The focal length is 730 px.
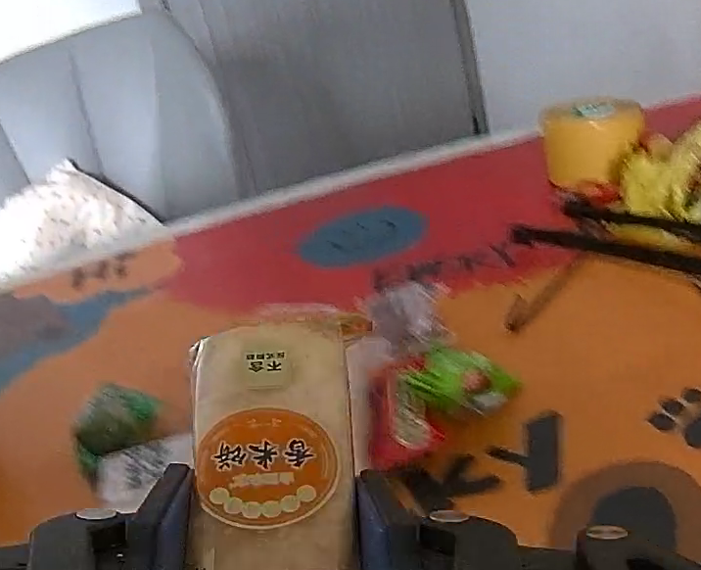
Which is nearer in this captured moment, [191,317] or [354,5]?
[191,317]

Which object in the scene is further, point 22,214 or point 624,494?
point 22,214

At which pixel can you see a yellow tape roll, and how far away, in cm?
(591,143), 50.5 cm

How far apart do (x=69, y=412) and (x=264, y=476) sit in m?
0.33

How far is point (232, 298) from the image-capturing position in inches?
19.68

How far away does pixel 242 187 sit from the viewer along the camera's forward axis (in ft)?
3.59

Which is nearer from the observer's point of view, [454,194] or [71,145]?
[454,194]

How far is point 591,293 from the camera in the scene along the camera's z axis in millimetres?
409

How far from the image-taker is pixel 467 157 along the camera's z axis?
0.64 meters

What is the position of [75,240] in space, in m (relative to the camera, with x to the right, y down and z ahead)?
(-0.419, -0.071, 1.065)

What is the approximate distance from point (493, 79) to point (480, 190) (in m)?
1.54

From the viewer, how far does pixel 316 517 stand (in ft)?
0.40

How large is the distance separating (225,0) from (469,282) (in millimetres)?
1711

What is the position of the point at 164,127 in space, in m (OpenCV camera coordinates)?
(-0.292, -0.253, 1.123)

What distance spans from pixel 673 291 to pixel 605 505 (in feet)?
0.55

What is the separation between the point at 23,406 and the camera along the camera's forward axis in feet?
1.42

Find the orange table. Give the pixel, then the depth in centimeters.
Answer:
(552, 447), 31.1 centimeters

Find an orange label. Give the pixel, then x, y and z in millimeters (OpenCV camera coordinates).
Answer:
[270,437], at (-14, 28, 131)

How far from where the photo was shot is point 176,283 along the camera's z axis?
542 millimetres

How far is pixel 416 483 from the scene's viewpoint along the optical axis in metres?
0.31
